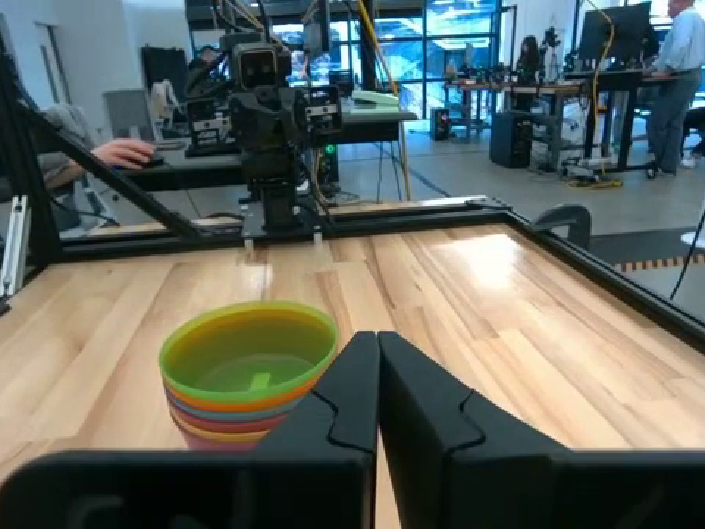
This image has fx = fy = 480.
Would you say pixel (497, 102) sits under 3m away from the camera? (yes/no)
no
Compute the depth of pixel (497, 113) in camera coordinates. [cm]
466.9cm
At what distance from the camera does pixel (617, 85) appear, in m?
3.782m
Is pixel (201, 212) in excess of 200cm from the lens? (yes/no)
no
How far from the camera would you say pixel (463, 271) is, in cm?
61.8cm
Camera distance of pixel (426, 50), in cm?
476.7cm
